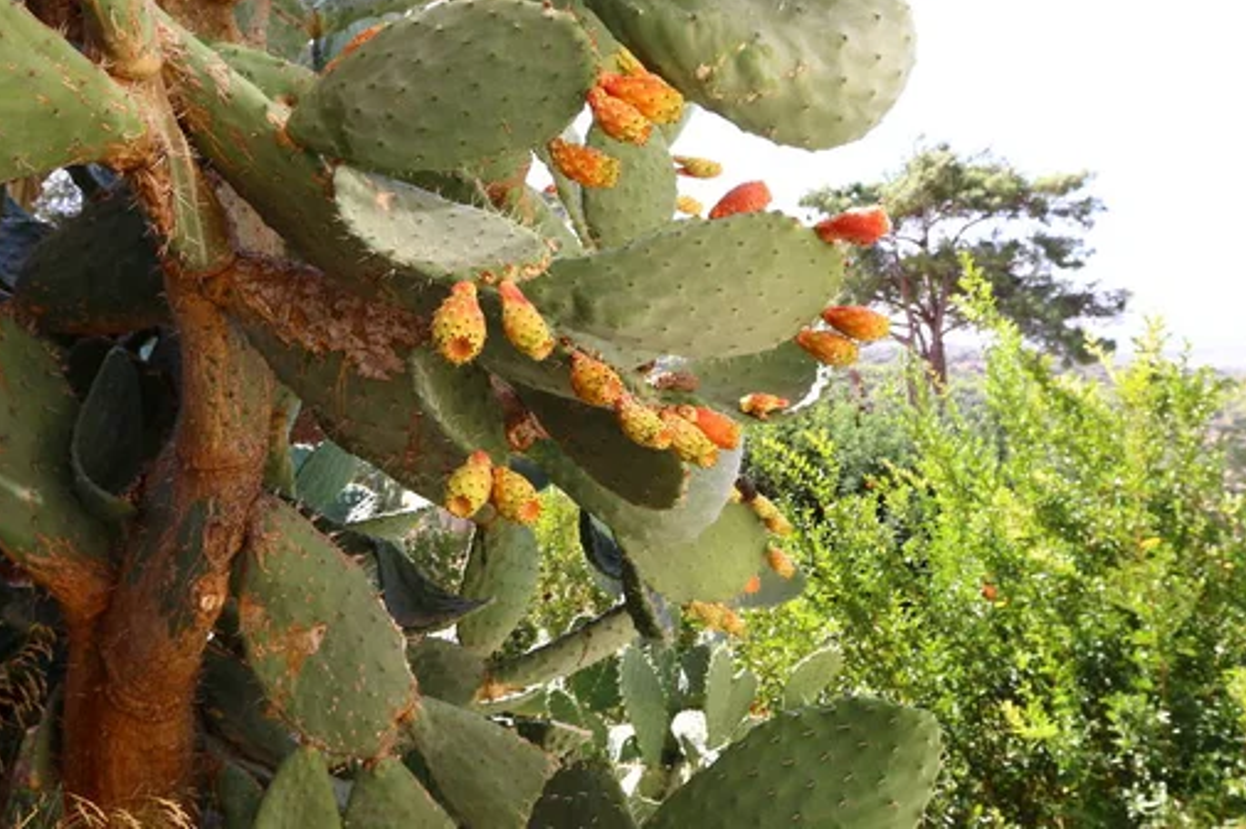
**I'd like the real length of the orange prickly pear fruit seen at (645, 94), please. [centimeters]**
7.8

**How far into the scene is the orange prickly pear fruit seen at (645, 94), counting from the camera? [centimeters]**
156.3

